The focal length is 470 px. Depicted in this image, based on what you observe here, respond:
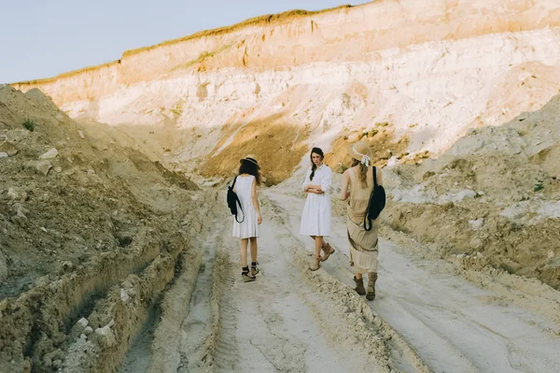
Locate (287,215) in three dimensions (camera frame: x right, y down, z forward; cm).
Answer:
(18, 72, 1172)

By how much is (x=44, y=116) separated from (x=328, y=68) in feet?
73.7

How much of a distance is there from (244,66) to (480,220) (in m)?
32.0

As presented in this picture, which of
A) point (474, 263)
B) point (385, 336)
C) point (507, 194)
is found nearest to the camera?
point (385, 336)

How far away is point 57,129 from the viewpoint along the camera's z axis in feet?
39.7

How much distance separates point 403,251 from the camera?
785 cm

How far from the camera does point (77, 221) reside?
19.8 ft

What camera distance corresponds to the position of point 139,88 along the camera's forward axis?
146ft

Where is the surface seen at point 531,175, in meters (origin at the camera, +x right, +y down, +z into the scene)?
(6.34, -0.28, 11.80)

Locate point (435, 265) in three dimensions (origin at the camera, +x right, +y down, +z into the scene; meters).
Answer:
(2.29, 1.17, 6.91)

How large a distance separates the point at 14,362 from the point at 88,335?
0.78m

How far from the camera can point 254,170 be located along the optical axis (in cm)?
633

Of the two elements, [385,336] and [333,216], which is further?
[333,216]

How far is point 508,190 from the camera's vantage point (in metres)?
11.2

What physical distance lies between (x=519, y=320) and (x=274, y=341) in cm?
256

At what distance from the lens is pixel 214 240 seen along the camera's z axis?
8.84 metres

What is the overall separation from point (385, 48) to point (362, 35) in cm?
236

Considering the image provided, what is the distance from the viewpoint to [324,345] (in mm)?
4188

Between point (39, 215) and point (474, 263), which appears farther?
point (474, 263)

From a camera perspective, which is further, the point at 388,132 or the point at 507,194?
the point at 388,132

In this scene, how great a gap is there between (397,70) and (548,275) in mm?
24733

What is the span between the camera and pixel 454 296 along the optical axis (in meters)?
5.62

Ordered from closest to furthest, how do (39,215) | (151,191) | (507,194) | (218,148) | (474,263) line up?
(39,215)
(474,263)
(507,194)
(151,191)
(218,148)
